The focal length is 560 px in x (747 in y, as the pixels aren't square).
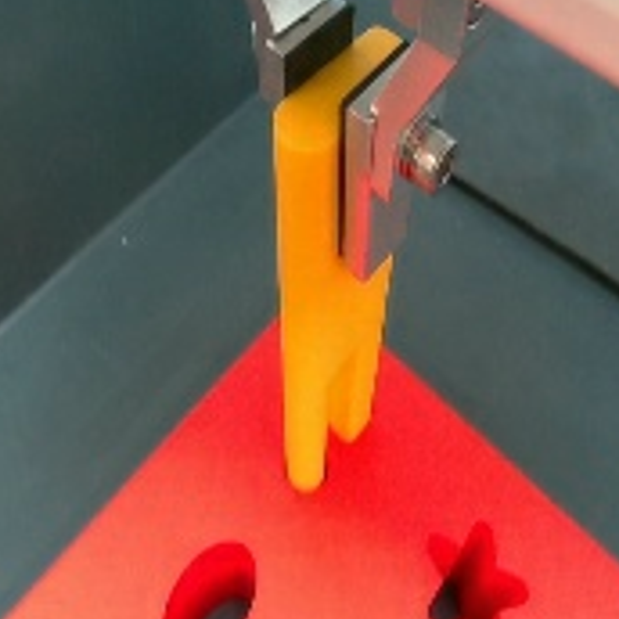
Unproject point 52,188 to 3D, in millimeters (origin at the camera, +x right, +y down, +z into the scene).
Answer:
(-142, -50, 311)

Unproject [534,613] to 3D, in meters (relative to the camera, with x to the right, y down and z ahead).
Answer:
(0.079, 0.081, 0.195)

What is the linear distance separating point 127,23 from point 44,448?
182 mm

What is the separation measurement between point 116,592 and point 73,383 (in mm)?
120

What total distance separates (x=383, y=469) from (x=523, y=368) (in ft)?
0.417

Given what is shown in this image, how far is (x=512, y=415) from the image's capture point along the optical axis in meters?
0.293

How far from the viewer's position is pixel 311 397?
0.178 m

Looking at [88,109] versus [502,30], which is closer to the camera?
[88,109]

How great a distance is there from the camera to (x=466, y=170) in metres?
0.368

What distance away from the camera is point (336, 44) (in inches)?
5.21

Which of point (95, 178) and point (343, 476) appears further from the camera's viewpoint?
point (95, 178)

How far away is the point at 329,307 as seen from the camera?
0.519ft

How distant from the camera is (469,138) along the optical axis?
365 millimetres

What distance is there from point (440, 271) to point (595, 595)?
171 millimetres

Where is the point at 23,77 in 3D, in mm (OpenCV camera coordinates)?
(-145, -88, 286)

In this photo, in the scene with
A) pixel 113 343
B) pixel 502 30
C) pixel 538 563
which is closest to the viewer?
pixel 538 563

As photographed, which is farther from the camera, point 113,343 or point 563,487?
point 113,343

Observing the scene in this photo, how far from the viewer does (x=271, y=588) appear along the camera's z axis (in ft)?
0.639

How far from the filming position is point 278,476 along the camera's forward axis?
21.6 cm

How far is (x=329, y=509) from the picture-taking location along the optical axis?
21.0 cm

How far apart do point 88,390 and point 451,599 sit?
192 mm

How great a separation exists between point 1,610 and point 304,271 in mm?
186

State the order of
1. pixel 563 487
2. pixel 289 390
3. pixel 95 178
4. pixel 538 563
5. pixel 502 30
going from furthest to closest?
pixel 502 30 > pixel 95 178 > pixel 563 487 > pixel 538 563 > pixel 289 390
